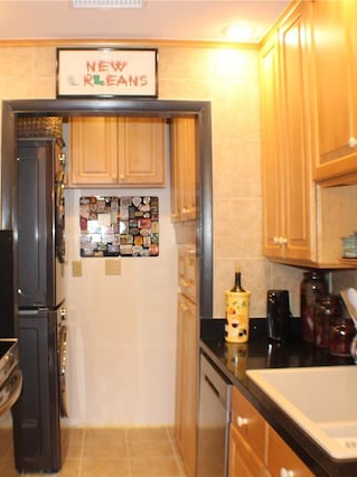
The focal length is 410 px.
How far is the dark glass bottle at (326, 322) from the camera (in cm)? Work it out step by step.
Endpoints: (330, 293), (326, 349)
Real size ≈ 25.6 cm
Size in the image = √((330 - 326)² + (349 - 293)²) = 56 px
Distance = focal length × real size / size in the image = 410 × 25.6 / 56 = 187.4 cm
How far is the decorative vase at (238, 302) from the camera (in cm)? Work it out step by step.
Endpoints: (238, 269), (236, 343)
Real size ≈ 36.2 cm
Size in the image = √((238 - 236)² + (343 - 269)²) = 74 px
Distance = focal length × real size / size in the image = 410 × 36.2 / 74 = 200.6 cm
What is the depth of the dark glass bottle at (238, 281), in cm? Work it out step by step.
Endpoints: (237, 269), (237, 292)
Real size ≈ 11.3 cm
Size in the image = 292 - 269 = 23 px
Distance = focal length × real size / size in the image = 410 × 11.3 / 23 = 201.4 cm
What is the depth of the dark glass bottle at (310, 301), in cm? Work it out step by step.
Endpoints: (313, 270), (313, 343)
Real size ≈ 35.7 cm
Size in the image = 343 - 270 = 73 px
Distance = focal length × real size / size in the image = 410 × 35.7 / 73 = 200.5 cm
